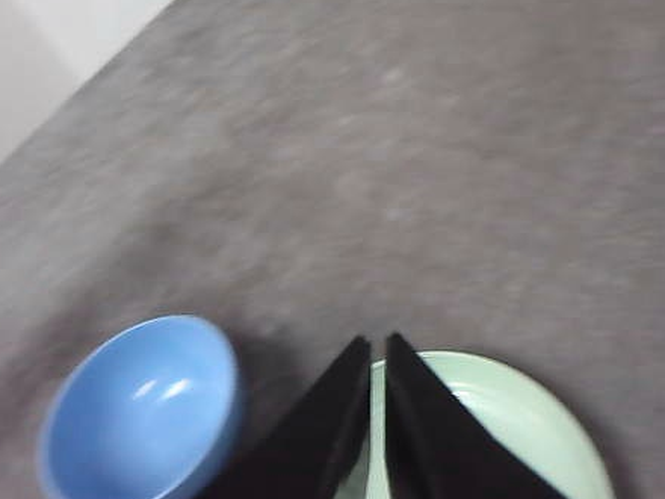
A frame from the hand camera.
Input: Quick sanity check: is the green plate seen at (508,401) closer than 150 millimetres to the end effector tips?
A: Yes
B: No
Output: B
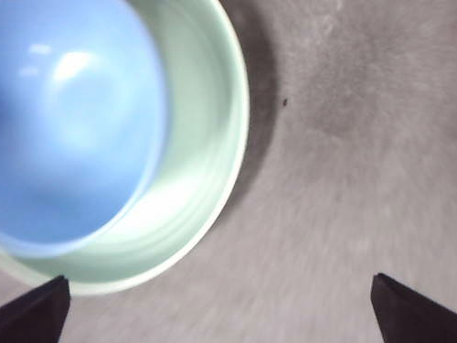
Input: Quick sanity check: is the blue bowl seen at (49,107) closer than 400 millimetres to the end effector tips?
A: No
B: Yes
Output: B
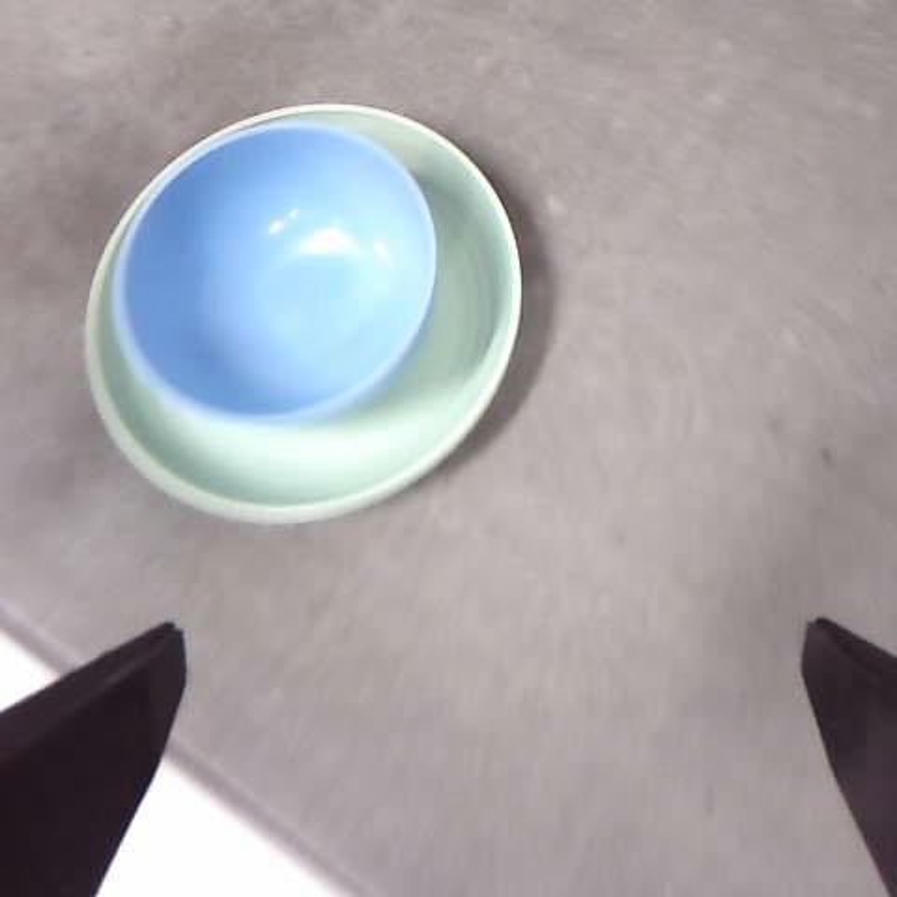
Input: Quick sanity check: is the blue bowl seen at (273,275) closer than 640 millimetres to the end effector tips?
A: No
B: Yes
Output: B
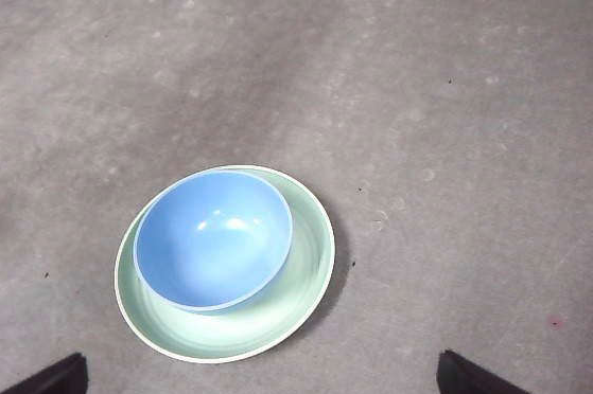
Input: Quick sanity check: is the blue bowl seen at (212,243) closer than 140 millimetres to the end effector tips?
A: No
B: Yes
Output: A
